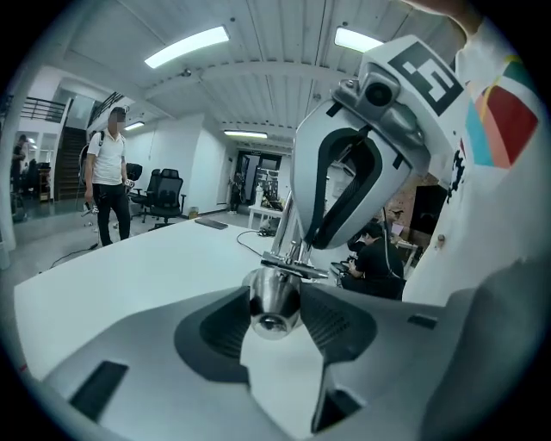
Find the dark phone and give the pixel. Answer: 211,224
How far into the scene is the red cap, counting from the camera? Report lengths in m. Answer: No red cap in view, so I can't say.
